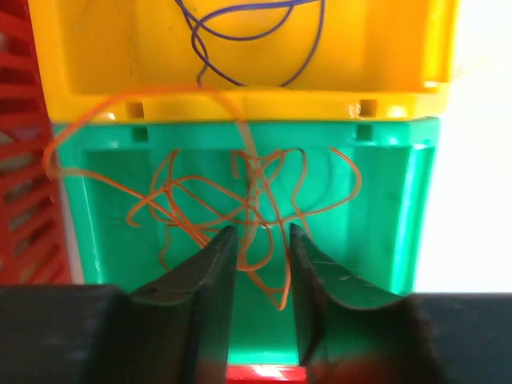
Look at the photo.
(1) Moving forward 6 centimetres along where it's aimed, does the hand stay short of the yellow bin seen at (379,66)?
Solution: yes
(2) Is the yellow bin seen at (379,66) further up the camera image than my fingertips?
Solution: yes
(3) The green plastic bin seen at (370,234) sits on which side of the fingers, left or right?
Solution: right
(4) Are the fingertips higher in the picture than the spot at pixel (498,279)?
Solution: yes
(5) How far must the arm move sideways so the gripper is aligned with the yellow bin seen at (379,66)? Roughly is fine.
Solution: right 7 centimetres
